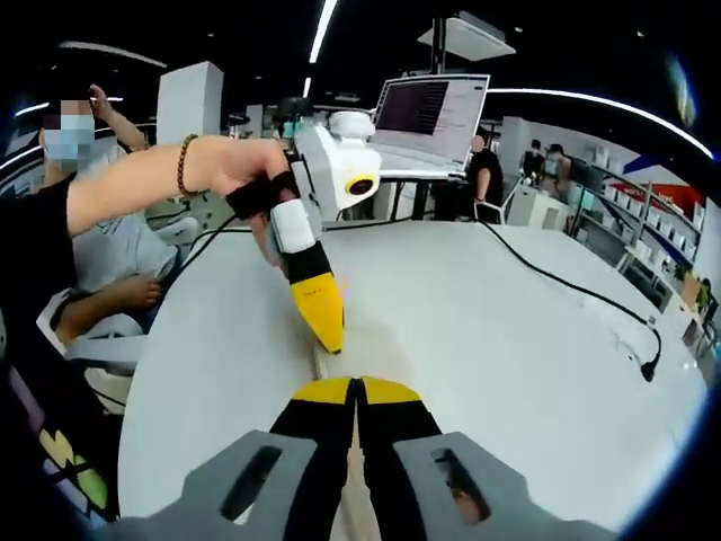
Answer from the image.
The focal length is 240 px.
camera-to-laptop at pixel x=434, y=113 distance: 439 mm
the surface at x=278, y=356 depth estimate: 176 mm
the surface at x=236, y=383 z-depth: 147 mm
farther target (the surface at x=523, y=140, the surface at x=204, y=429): The surface at x=523, y=140
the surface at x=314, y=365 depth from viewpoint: 173 mm
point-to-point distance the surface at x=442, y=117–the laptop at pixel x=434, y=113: 30 mm
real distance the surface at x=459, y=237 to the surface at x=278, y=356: 397 mm
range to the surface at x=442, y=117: 423 mm
